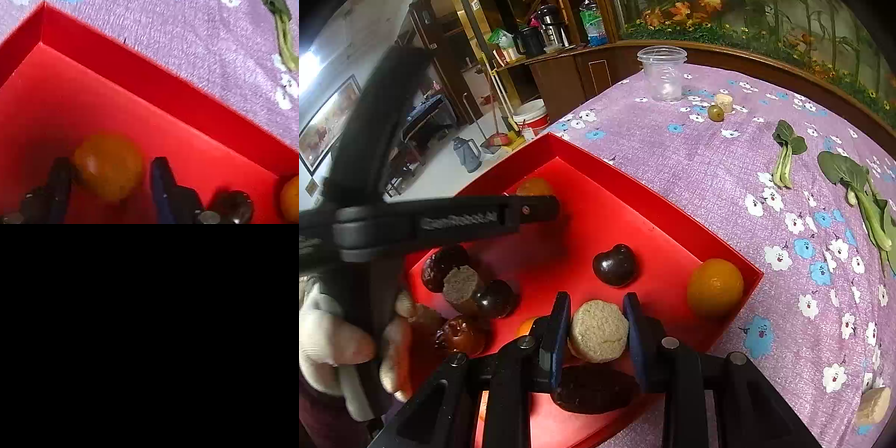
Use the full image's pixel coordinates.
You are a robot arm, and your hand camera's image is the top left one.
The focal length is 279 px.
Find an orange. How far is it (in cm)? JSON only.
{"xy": [108, 166], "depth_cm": 10.5}
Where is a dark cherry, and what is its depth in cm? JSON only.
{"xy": [237, 206], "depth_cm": 13.4}
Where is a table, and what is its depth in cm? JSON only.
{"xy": [135, 5], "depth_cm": 23.0}
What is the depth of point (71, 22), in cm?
15.0
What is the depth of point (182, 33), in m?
0.225
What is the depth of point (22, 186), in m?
0.128
